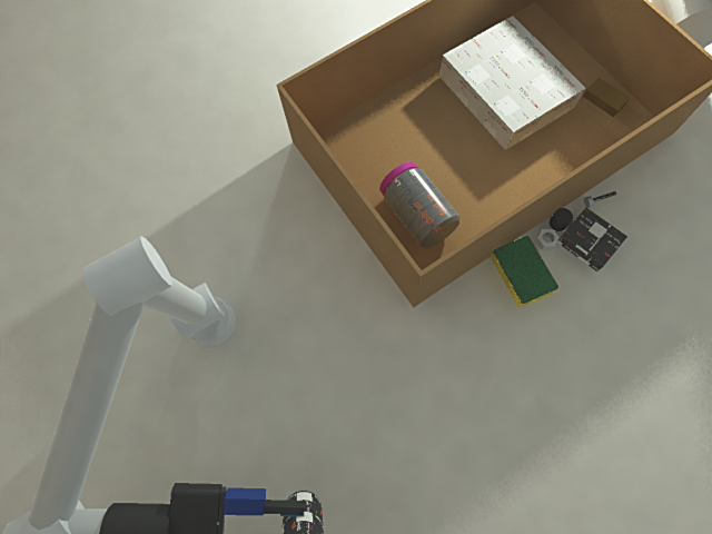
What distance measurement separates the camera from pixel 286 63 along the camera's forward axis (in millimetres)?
1086

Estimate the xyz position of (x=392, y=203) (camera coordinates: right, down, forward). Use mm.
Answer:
(62, -110, 907)

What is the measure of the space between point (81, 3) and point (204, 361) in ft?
2.825

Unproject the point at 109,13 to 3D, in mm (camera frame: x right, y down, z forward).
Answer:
(-537, -551, 1151)

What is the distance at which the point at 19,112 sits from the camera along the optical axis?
1075 mm

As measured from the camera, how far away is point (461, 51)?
99.6 cm

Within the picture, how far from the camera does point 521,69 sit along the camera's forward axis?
0.980m

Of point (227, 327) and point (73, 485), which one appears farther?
point (227, 327)

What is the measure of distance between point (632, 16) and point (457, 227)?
47.5 centimetres

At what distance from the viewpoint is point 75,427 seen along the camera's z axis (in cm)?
58.2

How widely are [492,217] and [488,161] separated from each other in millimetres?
114

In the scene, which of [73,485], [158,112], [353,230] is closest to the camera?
[73,485]

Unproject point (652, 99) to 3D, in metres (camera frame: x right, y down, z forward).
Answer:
(0.552, -0.312, 0.984)

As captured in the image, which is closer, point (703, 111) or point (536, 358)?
point (536, 358)

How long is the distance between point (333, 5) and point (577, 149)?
59.4 cm

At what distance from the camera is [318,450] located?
83.4cm

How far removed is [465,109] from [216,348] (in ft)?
2.118

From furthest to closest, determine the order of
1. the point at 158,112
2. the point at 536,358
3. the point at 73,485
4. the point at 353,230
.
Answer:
the point at 158,112
the point at 353,230
the point at 536,358
the point at 73,485

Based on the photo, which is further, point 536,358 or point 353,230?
point 353,230

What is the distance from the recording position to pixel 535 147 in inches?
39.07

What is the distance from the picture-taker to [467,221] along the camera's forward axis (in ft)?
3.112

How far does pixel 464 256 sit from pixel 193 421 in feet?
1.667

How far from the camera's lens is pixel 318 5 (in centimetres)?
113.3
